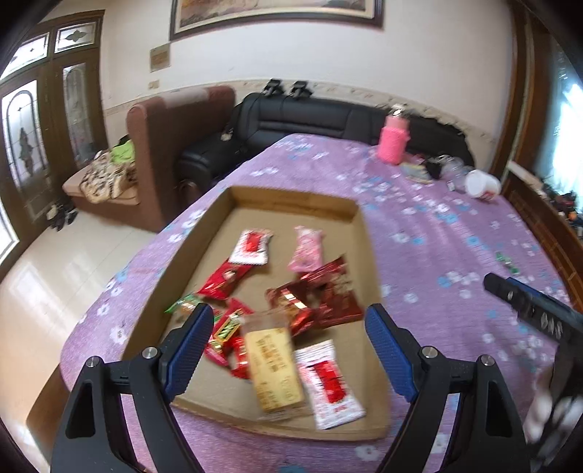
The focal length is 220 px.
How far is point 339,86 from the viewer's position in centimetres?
138.1

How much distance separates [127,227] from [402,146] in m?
1.91

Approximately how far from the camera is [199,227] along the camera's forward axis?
263mm

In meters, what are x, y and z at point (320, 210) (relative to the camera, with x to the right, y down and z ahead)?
(0.047, -0.054, 0.342)

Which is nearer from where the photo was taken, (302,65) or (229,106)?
(302,65)

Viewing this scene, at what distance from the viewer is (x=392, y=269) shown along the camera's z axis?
0.28m

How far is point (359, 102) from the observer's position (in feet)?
4.66

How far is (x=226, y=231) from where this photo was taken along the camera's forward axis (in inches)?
12.03

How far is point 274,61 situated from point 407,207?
5.667 ft

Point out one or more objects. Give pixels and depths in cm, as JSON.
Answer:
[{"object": "cardboard tray", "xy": [292, 198], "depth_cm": 33.8}, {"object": "yellow biscuit pack", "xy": [273, 368], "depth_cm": 15.1}, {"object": "pink packet", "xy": [306, 249], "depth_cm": 25.4}]

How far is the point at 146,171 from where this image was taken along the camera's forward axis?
107.8 centimetres

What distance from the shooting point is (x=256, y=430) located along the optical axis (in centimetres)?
10.4

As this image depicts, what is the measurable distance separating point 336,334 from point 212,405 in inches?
5.19

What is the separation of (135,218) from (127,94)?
1.81m

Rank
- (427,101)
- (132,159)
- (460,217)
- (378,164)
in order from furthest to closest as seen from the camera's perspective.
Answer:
(132,159)
(427,101)
(378,164)
(460,217)

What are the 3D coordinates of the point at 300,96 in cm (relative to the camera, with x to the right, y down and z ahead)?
(7.6, -109.1, 138.6)

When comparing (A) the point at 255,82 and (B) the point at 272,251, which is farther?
(A) the point at 255,82

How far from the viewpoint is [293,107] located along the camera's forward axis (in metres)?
1.37
